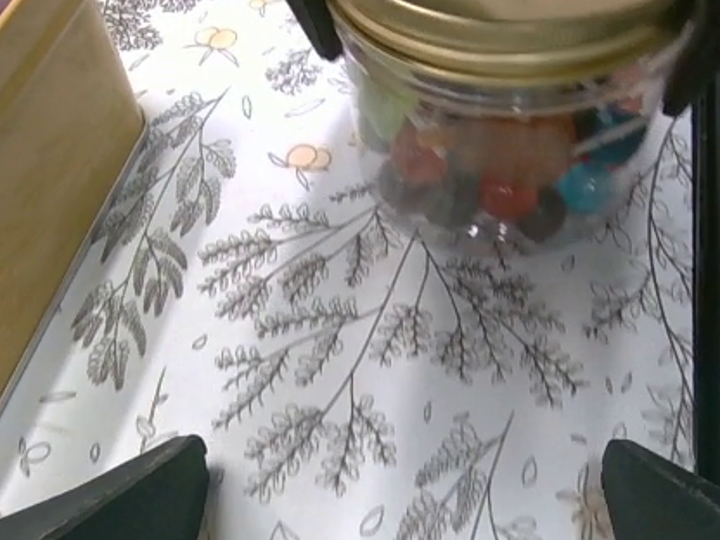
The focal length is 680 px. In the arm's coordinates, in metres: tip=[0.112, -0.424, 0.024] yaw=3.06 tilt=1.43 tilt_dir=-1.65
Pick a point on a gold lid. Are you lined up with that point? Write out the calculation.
Gold lid: at (426, 26)
Spot straight below the gripper: (404, 464)
Gap right in the picture ~ 0.004 m
Gap up in the picture ~ 0.061 m
Picture right, in the arm's axes = (cos(yaw), sin(yaw)) = (cos(3.06), sin(3.06)) = (-0.997, 0.082)
Picture up, in the arm's axes = (-sin(yaw), cos(yaw)) = (-0.082, -0.997)
Move = gap right * picture right + gap up * picture up = 0.004 * (-0.997, 0.082) + 0.061 * (-0.082, -0.997) = (-0.009, -0.060) m
Goal = tip + move = (0.112, -0.424) + (-0.009, -0.060) = (0.103, -0.484) m
Length of the move = sqrt((-0.009)**2 + (-0.060)**2) = 0.061 m
Lined up (within 0.02 m)? 0.061 >= 0.02, so no
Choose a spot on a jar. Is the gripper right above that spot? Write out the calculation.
Jar: at (502, 127)
Spot straight below the gripper: (404, 464)
Gap right in the picture ~ 0.020 m
Gap up in the picture ~ 0.057 m
Picture right, in the arm's axes = (cos(yaw), sin(yaw)) = (cos(3.06), sin(3.06)) = (-0.997, 0.082)
Picture up, in the arm's axes = (-sin(yaw), cos(yaw)) = (-0.082, -0.997)
Move = gap right * picture right + gap up * picture up = 0.020 * (-0.997, 0.082) + 0.057 * (-0.082, -0.997) = (-0.025, -0.055) m
Goal = tip + move = (0.112, -0.424) + (-0.025, -0.055) = (0.087, -0.479) m
Length of the move = sqrt((-0.025)**2 + (-0.055)**2) = 0.060 m
Lined up (within 0.02 m)? 0.060 >= 0.02, so no
